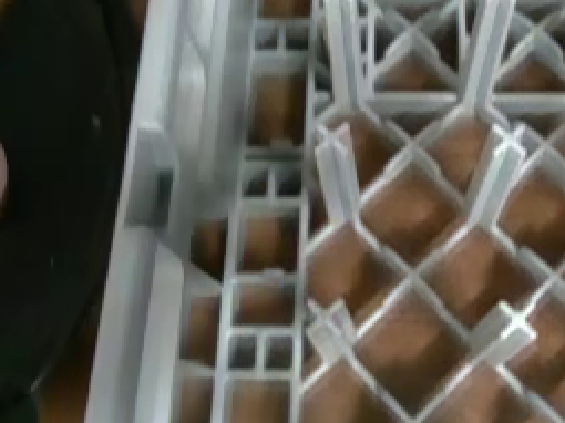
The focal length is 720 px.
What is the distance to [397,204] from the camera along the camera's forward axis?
308 mm

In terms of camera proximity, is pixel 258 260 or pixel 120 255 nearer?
pixel 120 255

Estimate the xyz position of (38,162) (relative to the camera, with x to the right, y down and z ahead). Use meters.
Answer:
(-0.107, -0.022, 0.337)

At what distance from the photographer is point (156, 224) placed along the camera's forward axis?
0.228m

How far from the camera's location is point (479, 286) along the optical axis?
292 mm

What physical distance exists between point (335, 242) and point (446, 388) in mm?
75

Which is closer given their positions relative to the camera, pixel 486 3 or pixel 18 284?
pixel 486 3

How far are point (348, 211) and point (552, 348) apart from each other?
9.9 centimetres

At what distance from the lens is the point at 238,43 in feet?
1.011

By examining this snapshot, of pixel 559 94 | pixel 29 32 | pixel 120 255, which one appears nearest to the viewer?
pixel 120 255

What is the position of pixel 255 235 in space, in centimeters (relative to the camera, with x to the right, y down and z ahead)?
(-1.0, 1.0, 31.0)

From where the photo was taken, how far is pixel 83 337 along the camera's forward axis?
1.010 feet

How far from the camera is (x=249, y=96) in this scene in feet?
1.069

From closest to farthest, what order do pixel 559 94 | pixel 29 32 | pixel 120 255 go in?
pixel 120 255 → pixel 559 94 → pixel 29 32

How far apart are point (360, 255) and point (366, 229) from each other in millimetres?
12

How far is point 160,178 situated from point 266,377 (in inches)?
3.78

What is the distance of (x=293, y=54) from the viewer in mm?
328

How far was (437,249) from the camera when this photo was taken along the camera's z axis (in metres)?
0.292

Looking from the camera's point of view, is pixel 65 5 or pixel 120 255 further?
pixel 65 5

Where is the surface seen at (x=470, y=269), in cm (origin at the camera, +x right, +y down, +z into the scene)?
(7.8, 2.4, 29.5)

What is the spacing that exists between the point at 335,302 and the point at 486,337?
69 millimetres

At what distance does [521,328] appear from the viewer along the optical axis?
0.199m
